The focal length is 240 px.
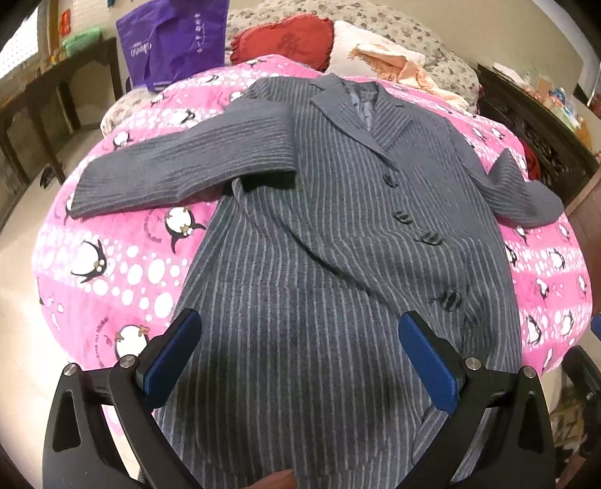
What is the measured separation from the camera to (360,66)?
688 mm

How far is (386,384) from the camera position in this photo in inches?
6.25

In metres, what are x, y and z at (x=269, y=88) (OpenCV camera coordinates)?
(-0.053, -0.271, 0.346)

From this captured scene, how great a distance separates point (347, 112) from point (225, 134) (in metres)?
0.212

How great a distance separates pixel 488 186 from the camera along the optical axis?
303 millimetres

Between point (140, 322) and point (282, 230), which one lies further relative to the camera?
point (282, 230)

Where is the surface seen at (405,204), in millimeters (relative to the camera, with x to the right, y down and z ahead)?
(133, -51, 279)

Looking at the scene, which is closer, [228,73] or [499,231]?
[499,231]

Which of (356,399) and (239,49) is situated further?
(239,49)

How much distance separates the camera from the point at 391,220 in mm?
257

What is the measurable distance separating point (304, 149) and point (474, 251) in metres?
0.247

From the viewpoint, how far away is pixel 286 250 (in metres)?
0.213

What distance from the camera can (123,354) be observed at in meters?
0.135

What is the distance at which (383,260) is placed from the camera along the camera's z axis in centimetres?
20.0

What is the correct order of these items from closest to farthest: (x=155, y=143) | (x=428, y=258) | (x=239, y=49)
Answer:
(x=428, y=258) → (x=155, y=143) → (x=239, y=49)

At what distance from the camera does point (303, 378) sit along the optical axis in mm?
158

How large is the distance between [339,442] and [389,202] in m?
0.259

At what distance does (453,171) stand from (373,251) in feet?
0.917

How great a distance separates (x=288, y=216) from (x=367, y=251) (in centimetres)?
8.1

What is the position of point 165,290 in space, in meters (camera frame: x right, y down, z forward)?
(-0.120, 0.041, 0.185)

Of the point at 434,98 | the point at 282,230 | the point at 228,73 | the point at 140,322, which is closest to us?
the point at 140,322

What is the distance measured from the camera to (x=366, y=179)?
0.287m

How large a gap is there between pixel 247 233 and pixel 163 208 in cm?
10.8
